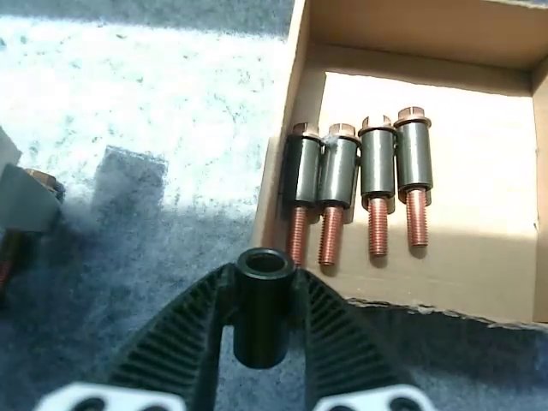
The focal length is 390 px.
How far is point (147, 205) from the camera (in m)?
0.209
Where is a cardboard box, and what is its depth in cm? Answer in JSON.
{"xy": [467, 60], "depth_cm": 23.3}
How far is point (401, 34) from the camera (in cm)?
22.1
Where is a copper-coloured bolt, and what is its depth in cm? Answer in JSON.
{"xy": [334, 214], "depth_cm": 19.8}
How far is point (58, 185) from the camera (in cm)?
21.1
